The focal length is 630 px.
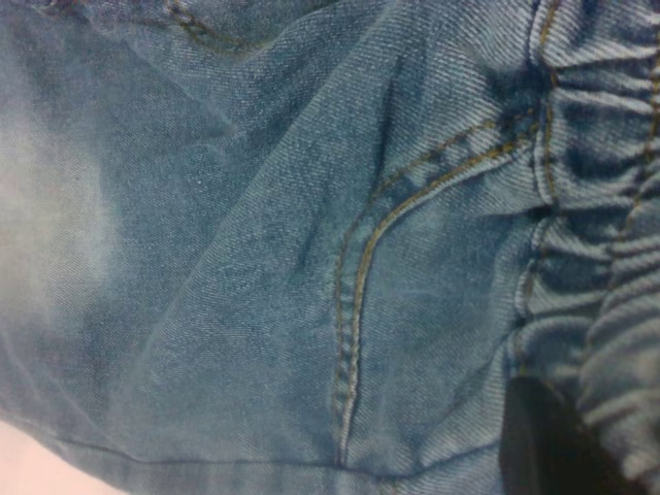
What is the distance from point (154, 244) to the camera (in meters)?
0.223

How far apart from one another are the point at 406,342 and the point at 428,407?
17 millimetres

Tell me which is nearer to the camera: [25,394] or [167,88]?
[167,88]

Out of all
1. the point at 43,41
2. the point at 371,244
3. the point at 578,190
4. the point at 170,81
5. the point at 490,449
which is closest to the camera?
the point at 490,449

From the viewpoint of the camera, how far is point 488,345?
0.148 metres

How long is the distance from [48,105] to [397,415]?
0.192 metres

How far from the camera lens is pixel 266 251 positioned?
17.4 centimetres

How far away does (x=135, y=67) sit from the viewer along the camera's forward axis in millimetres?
217

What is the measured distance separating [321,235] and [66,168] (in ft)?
0.463

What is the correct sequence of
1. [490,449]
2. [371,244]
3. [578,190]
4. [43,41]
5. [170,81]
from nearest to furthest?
1. [490,449]
2. [578,190]
3. [371,244]
4. [170,81]
5. [43,41]

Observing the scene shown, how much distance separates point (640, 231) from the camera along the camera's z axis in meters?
0.121

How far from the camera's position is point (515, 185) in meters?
0.134

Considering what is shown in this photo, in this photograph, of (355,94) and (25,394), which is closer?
(355,94)

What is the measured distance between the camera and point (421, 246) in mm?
155

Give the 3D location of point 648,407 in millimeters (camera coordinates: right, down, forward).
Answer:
(56, 27, 109)

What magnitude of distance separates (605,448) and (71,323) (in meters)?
0.214

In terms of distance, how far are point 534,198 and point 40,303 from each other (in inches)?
8.66

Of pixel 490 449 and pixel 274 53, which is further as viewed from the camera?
pixel 274 53

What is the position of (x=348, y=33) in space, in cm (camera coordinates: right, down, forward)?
(0.6, -5.4, 15.5)

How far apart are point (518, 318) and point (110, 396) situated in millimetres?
167

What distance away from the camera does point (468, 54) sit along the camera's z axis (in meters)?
0.132

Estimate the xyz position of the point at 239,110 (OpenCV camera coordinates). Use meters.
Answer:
(-0.024, -0.041, 0.178)

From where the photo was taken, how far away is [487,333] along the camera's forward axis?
0.148 metres
